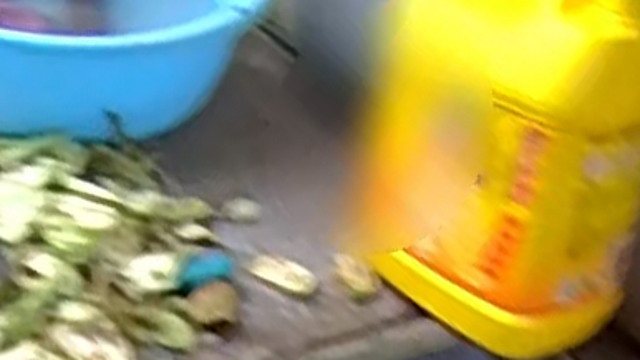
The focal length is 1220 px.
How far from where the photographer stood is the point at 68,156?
100.1 centimetres

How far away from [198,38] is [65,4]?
270 millimetres

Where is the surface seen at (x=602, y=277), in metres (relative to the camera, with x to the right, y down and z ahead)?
(0.199, 0.069, 0.886)

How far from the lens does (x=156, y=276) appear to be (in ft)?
2.957

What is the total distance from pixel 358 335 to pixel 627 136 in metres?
0.238

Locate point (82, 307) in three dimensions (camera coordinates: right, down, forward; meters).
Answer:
(-0.171, 0.092, 0.870)

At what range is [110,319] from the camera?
2.853ft

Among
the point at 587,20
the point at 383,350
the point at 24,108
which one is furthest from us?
the point at 24,108

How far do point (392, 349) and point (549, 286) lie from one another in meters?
0.122

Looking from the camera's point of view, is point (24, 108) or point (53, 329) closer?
point (53, 329)

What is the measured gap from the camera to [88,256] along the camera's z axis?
2.954 feet

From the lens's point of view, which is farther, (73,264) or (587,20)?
(73,264)

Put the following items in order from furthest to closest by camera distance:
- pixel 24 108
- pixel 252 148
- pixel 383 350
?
1. pixel 252 148
2. pixel 24 108
3. pixel 383 350

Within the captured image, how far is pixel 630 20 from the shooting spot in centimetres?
78.7

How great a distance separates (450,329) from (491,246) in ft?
0.309

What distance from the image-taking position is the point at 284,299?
0.940 m

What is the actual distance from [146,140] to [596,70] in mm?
417

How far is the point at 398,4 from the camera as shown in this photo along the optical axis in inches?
36.59

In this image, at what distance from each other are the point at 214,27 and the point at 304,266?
0.698 ft

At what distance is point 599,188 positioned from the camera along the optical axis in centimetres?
83.0

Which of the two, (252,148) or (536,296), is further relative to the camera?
(252,148)

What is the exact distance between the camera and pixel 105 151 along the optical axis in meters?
1.015

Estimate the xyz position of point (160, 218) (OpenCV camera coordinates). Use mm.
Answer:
(-127, 31, 967)
